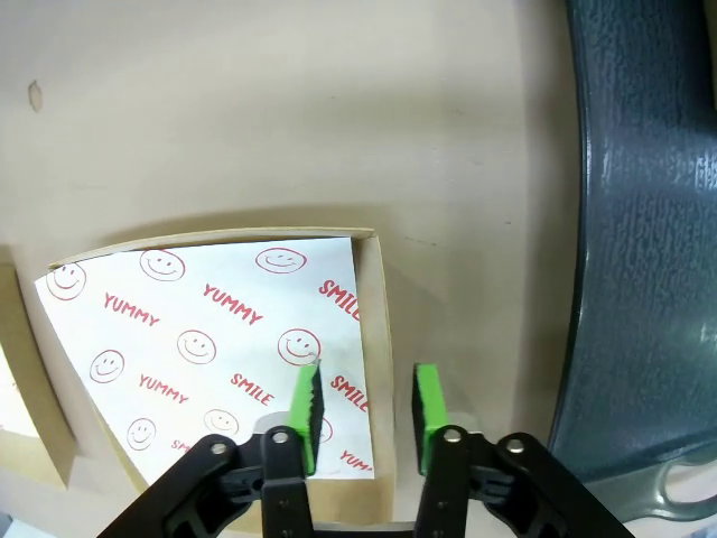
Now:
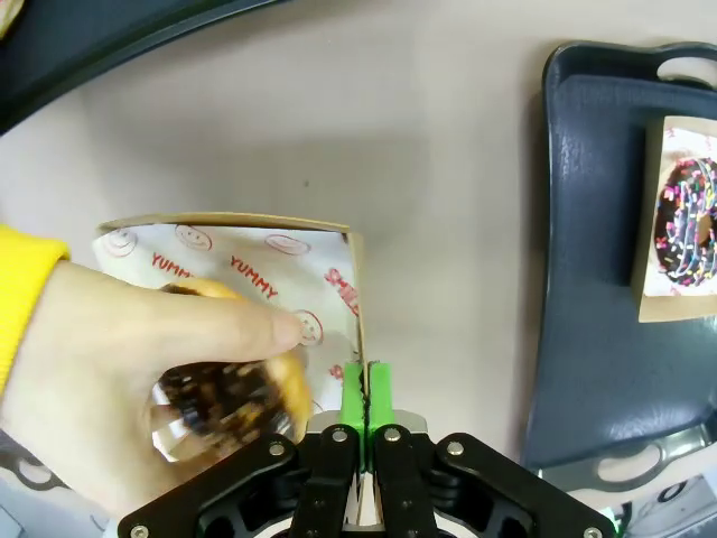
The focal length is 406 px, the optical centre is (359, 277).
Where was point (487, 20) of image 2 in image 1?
out of view
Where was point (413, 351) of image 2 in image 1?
[316, 194]
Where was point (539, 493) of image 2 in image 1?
on the gripper
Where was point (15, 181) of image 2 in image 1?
out of view
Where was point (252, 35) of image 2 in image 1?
out of view
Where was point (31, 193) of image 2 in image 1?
out of view
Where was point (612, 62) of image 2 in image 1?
out of view
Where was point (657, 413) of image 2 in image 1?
out of view
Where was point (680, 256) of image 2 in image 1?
out of view
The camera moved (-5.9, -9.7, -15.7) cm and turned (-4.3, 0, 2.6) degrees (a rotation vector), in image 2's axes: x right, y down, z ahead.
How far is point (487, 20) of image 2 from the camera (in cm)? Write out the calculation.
Match in image 1: out of view, so can't triangulate
Depth ≈ 20.9 cm
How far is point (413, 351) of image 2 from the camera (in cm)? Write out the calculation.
Match in image 1: (316, 194)
Lens distortion: small
With the camera's turn undone = (316, 194) rotated by (4.3, 0, -2.6) degrees = (311, 164)
Disparity in y = 164 − 351 = -187 px
Pixels from centre = 164 − 277 = -113 px
Depth = (focal length × move down − pixels from centre × move ahead) ÷ disparity = (406 × (-9.7) − (-113) × (-15.7)) ÷ (-187) = (-3938.2 − 1774.1) ÷ (-187) = -5712.3 ÷ (-187) = 30.5 cm
